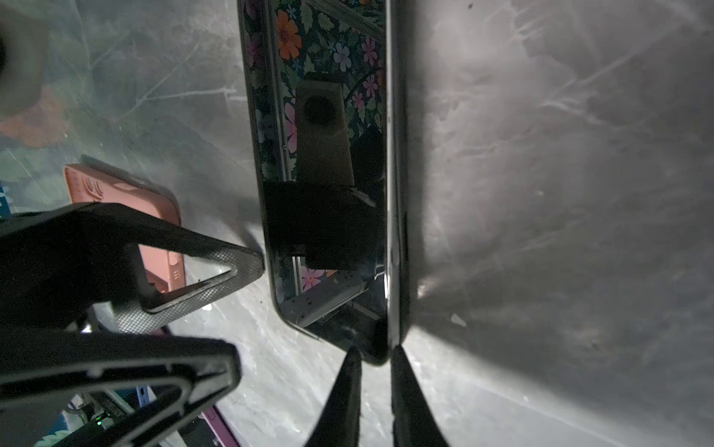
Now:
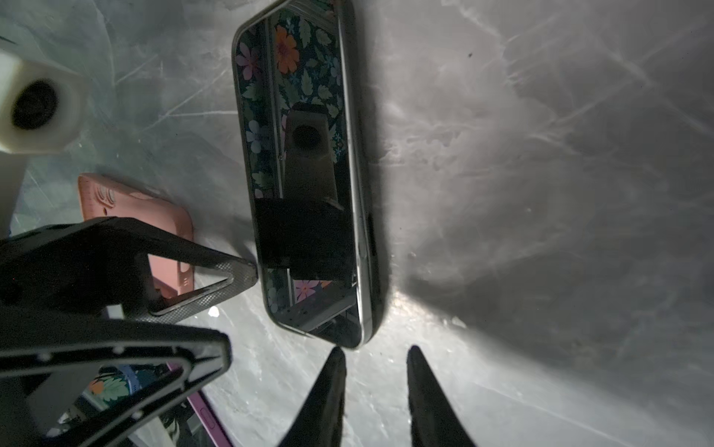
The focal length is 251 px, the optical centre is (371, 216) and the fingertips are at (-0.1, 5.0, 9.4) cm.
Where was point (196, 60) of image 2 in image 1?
[167, 35]
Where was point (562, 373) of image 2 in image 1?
[574, 378]
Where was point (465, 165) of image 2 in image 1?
[464, 142]
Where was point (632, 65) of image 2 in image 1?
[676, 4]
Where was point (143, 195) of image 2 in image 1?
[128, 185]
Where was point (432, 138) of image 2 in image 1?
[426, 111]
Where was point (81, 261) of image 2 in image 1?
[60, 253]
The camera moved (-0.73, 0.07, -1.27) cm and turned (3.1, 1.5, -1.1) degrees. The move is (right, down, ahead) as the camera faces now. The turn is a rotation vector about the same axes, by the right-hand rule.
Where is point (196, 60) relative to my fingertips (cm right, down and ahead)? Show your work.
Match in image 1: (167, 35)
Lens distortion: small
With the camera's turn undone = (167, 35) rotated by (-3.1, -1.5, 1.1) degrees = (167, 48)
Parallax in x = 167 - 196 = -29 px
Pixels from centre = 167 - 371 = -204 px
Depth = (focal length · move right - pixels from centre · move ahead) / parallax = (251 · (-0.73) - (-204) · (-1.27)) / (-29) = (-183.23 - 259.08) / (-29) = -442.31 / (-29) = 15.3 cm
Right of the camera ≈ -10.9 cm
Down from the camera ≈ -9.0 cm
Offset = (right, down, depth) - fingertips = (-10.9, -9.0, 15.3) - (-0.1, 5.0, 9.4) = (-10.8, -14.0, 5.9) cm
Between the fingers? no
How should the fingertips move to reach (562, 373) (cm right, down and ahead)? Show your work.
Match in image 1: (574, 378)
Lens distortion: small
With the camera's turn undone = (574, 378) rotated by (-3.1, -1.5, 1.1) degrees = (567, 398)
Parallax in y = 398 - 373 = 25 px
Pixels from centre = 398 - 216 = 182 px
Depth = (focal length · move down - pixels from centre · move ahead) / parallax = (251 · 0.07 - 182 · (-1.27)) / 25 = (17.57 - (-231.14)) / 25 = 248.71 / 25 = 9.9 cm
Right of the camera ≈ 7.6 cm
Down from the camera ≈ 5.9 cm
Offset = (right, down, depth) - fingertips = (7.6, 5.9, 9.9) - (-0.1, 5.0, 9.4) = (7.7, 0.9, 0.5) cm
Between the fingers? no
